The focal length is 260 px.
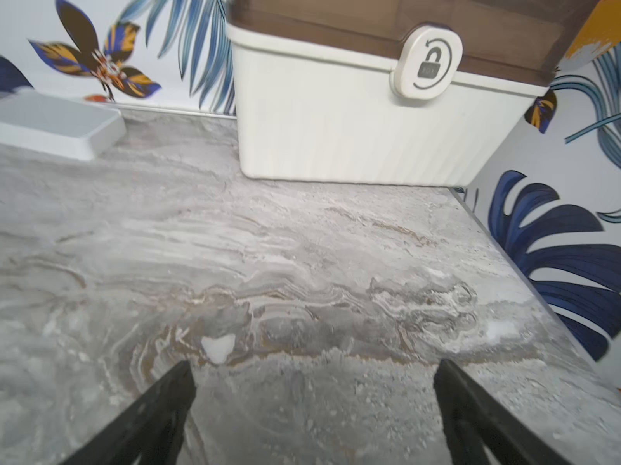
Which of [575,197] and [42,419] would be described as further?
[575,197]

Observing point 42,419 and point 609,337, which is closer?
point 42,419

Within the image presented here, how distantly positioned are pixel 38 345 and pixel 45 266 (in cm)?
5.7

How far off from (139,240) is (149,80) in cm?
28.4

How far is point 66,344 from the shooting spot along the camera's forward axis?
15.9cm

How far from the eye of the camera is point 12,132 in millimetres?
254

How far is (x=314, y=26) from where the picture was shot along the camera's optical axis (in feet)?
0.661

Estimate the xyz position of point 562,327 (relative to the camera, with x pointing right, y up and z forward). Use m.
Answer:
(0.235, -0.083, 0.237)

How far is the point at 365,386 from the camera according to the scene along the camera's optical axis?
0.174 meters

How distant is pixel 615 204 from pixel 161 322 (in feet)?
1.364

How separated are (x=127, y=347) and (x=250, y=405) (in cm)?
8.2

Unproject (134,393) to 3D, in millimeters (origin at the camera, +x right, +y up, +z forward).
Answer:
(-97, -83, 149)

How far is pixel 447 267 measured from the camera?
261mm

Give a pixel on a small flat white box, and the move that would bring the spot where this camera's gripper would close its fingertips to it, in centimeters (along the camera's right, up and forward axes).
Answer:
[48, 121], offset (-26.2, 15.2, 16.6)

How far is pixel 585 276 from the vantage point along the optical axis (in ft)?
0.878

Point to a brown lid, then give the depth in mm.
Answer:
(329, 23), 203 mm

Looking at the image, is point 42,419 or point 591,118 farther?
point 591,118

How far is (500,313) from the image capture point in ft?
0.769

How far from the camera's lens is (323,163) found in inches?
11.47
